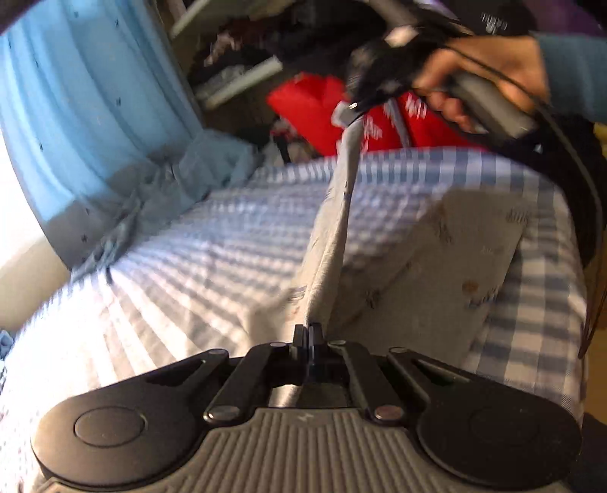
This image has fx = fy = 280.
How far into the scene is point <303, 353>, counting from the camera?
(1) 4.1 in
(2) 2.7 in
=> 1
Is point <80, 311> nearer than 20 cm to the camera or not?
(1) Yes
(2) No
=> 2
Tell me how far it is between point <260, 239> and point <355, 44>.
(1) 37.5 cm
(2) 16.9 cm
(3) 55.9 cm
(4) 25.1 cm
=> 1
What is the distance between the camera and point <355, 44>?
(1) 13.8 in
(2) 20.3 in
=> 1
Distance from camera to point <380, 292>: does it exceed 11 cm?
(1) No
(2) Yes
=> 2
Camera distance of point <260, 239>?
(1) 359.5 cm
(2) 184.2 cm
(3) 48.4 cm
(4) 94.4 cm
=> 3
